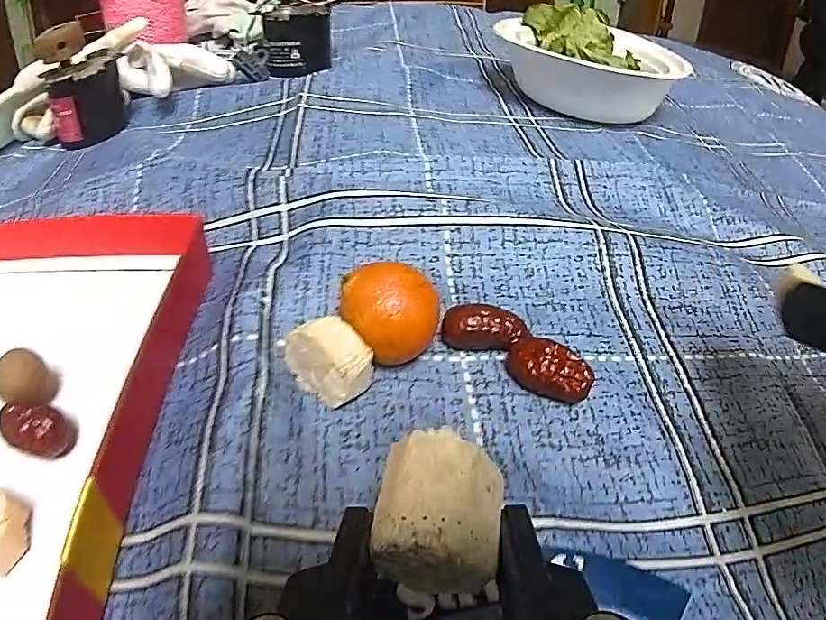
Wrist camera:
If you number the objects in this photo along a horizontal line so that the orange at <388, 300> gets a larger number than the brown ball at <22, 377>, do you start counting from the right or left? Left.
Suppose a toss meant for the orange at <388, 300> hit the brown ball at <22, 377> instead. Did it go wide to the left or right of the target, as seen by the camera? Left.
